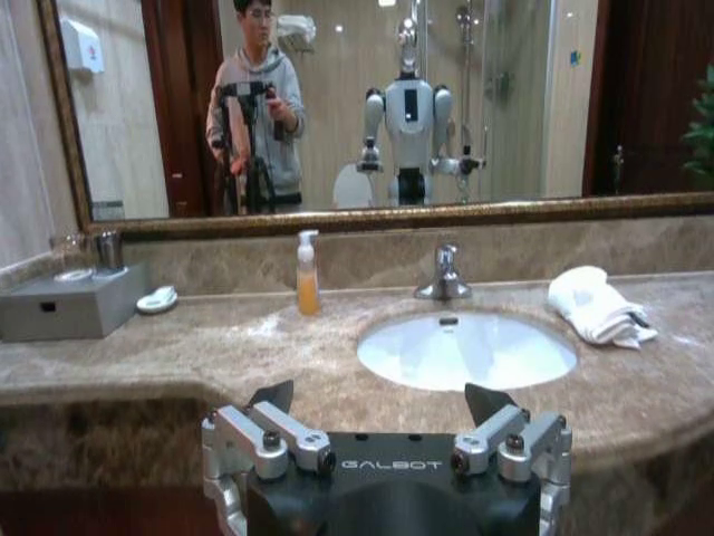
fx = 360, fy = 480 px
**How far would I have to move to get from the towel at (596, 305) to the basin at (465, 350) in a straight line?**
22.8 cm

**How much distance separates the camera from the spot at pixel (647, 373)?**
51.4 cm

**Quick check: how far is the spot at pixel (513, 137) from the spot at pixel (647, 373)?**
198.2 cm

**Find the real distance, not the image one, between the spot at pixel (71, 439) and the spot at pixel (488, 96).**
237.2 cm

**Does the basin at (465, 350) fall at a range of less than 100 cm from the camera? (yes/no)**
yes

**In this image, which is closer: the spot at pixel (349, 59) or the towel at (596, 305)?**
the towel at (596, 305)

